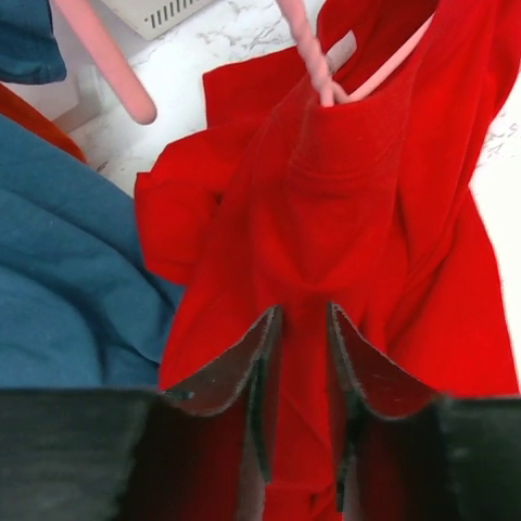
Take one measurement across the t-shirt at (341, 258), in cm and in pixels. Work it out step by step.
Actual size: about 19.1 cm
Endpoints: (145, 253), (495, 262)
Apparent size = sqrt((495 - 145)^2 + (262 - 253)^2) = 350 px
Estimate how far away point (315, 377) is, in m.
0.151
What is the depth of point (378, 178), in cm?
15.3
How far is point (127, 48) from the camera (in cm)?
37.0
